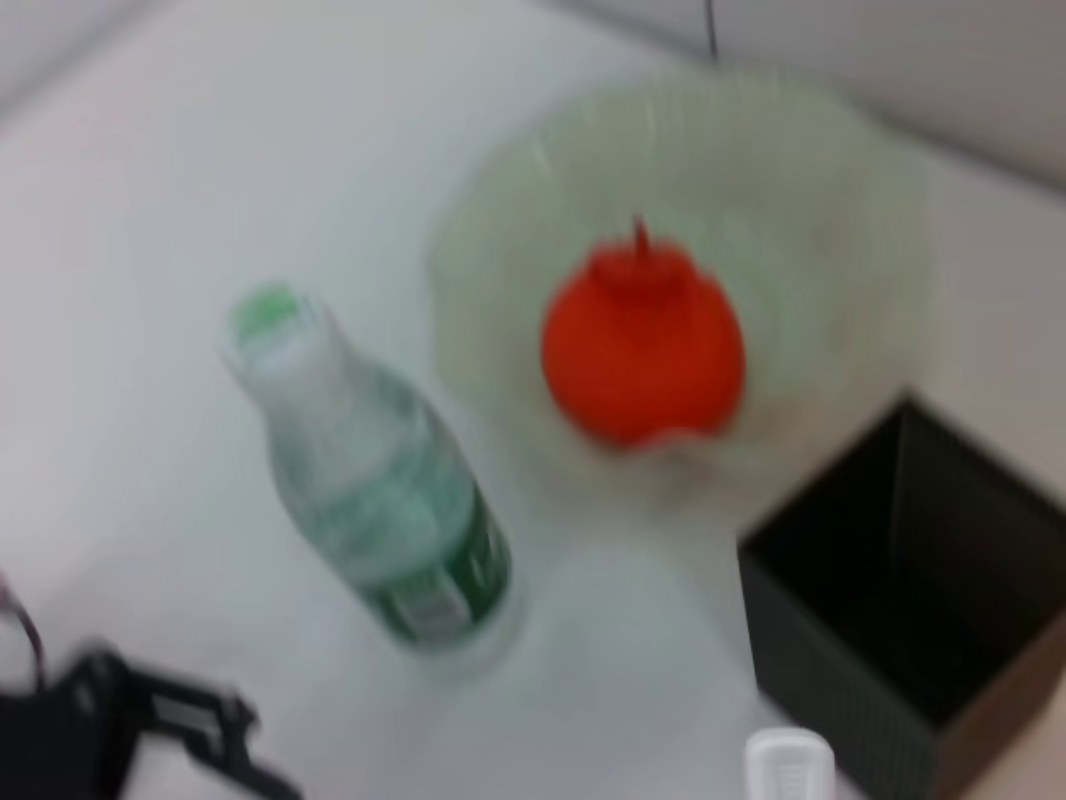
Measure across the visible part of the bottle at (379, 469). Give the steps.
Actual span ≈ 5.5 cm
Edges: (295, 520), (445, 430)
Apparent span = √((445 - 295)² + (520 - 430)²) = 175 px
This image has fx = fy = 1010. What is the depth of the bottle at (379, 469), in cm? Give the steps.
Depth = focal length × actual span / apparent span = 1010 × 5.5 / 175 = 31.7 cm
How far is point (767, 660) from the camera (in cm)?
33.0
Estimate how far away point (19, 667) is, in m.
0.460
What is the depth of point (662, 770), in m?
0.368
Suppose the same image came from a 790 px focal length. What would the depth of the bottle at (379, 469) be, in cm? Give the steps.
Depth = focal length × actual span / apparent span = 790 × 5.5 / 175 = 24.8 cm
